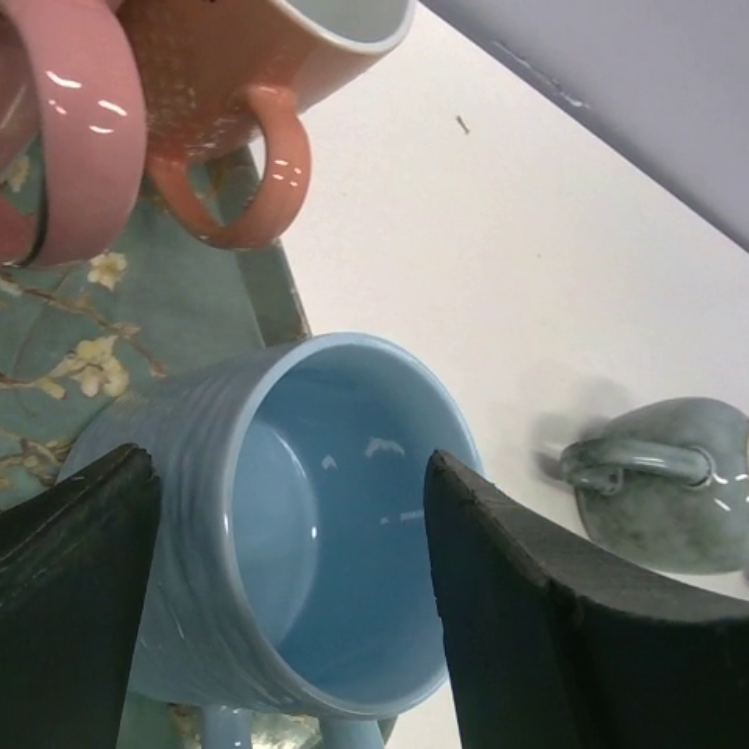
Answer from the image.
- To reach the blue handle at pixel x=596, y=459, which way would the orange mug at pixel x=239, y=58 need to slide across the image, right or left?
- right
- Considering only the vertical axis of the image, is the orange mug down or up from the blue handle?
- up
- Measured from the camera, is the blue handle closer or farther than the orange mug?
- farther
